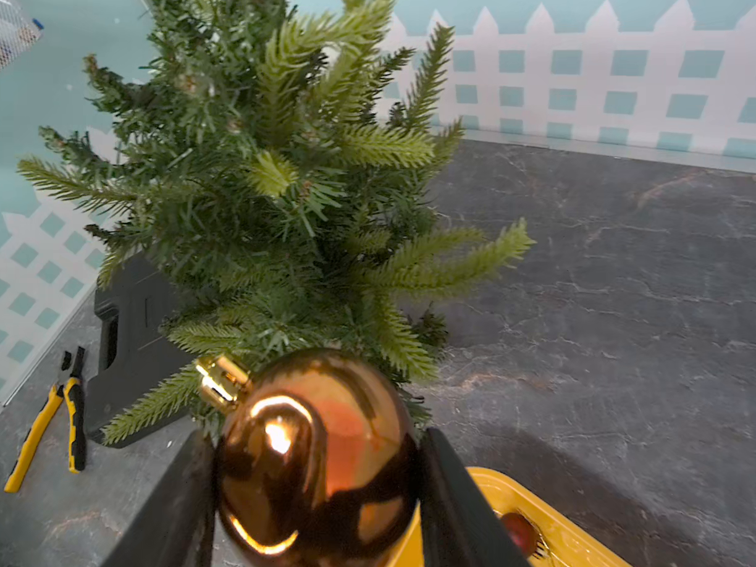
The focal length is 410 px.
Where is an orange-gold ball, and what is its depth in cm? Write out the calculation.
Position in the image: (315, 448)
Edges: (218, 471), (413, 471)
Size in pixels = 413 − 218 = 195 px
Real size ≈ 3.7 cm
Depth = focal length × real size ÷ size in pixels = 410 × 3.7 ÷ 195 = 7.8 cm
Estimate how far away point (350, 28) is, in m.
0.148
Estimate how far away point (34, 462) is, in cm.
54.6
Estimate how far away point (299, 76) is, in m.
0.181
